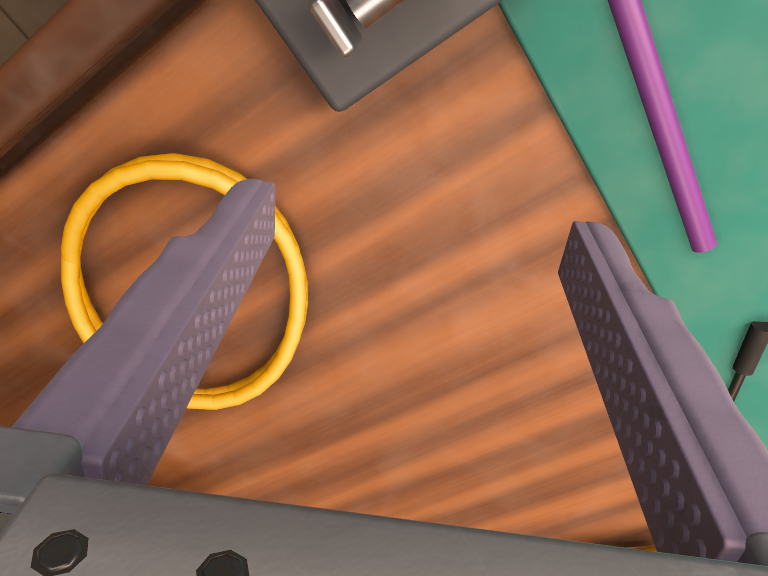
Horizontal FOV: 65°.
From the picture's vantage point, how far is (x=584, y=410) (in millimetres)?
479

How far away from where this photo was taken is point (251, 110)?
0.375m

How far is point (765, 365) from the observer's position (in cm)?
43.6

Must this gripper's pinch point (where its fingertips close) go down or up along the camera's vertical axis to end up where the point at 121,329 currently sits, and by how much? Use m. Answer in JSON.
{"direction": "down", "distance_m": 0.024}

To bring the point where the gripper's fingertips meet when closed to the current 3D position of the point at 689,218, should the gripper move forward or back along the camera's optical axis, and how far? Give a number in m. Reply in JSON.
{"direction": "forward", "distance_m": 0.210}

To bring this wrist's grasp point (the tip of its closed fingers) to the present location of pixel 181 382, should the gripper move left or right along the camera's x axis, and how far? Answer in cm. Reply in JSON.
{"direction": "left", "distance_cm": 4.6}

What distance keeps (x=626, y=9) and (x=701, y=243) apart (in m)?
0.156

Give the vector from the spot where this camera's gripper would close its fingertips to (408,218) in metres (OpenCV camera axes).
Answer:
(0.007, -0.030, 0.238)

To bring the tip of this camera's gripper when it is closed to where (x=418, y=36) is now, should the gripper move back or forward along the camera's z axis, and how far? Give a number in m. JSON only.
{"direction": "forward", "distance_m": 0.147}

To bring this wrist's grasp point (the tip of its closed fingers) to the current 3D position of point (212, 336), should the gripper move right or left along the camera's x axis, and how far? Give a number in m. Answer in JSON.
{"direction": "left", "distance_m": 0.045}

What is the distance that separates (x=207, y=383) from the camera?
496 millimetres

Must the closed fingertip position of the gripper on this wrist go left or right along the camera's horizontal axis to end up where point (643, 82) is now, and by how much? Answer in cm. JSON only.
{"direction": "right", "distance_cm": 13.7}

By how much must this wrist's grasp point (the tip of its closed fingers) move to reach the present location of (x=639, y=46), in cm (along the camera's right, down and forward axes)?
(13.0, -11.5, 16.0)

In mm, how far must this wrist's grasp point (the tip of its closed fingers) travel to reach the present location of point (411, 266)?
257

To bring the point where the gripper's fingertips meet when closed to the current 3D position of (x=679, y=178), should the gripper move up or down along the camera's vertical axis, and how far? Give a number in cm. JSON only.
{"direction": "up", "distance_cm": 5.0}

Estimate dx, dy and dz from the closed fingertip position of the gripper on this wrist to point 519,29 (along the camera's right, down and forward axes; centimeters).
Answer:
(6.6, -12.8, 16.7)

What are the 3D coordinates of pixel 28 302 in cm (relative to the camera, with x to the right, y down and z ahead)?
(-27.7, 1.1, 46.7)

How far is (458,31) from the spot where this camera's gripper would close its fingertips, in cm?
22.1
